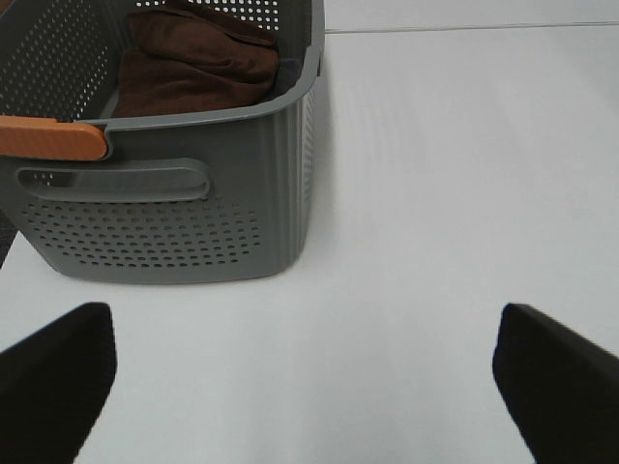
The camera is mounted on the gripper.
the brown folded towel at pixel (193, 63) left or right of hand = left
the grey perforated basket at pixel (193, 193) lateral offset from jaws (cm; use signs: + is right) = -6.6
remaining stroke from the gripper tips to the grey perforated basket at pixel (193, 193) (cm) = 17.3
